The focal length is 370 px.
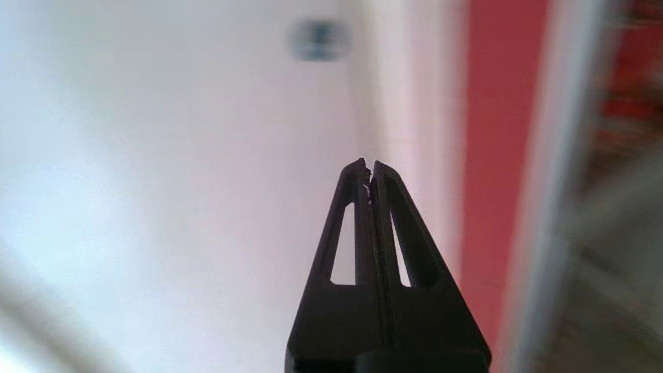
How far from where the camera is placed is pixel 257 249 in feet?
1.910

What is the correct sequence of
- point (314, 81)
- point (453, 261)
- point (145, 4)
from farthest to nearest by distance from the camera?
point (453, 261), point (314, 81), point (145, 4)

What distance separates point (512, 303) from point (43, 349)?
704 millimetres

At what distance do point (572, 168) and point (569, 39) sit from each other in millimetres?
158

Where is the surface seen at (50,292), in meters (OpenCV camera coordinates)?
(-0.360, 0.136, 0.476)

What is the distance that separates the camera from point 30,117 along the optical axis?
38.5cm

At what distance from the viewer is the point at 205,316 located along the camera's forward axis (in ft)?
1.973

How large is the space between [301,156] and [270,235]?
137mm

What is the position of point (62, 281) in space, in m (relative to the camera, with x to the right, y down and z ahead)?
(-0.345, 0.122, 0.476)

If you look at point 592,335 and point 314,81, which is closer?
point 314,81

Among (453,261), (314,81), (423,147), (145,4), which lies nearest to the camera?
(145,4)

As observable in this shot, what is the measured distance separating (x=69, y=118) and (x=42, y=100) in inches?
1.07

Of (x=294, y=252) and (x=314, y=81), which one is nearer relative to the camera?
(x=314, y=81)

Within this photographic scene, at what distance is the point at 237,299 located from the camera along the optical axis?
61.4 centimetres

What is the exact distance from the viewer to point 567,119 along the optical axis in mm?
408

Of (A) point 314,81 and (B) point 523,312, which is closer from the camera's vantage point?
(A) point 314,81

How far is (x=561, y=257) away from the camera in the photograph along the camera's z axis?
553 millimetres

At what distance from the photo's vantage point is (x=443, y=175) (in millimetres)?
629

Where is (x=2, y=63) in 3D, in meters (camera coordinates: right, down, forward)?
(-0.315, -0.118, 0.358)

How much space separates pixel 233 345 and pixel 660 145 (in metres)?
0.775

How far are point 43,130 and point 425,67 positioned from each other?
0.471 metres

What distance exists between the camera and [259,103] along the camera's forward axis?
1.584 feet

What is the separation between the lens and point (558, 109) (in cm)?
41.2
